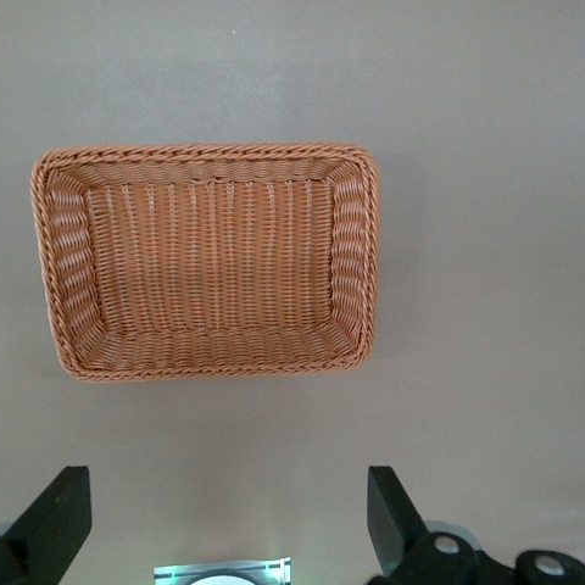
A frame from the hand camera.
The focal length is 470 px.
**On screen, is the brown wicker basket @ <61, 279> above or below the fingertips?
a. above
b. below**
a

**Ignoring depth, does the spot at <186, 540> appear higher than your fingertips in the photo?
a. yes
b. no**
b

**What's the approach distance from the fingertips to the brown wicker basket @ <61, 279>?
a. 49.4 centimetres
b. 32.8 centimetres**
b

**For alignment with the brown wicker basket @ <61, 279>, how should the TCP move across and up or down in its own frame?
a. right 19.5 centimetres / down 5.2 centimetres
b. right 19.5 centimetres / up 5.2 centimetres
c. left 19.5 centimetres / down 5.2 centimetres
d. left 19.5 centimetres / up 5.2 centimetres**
d

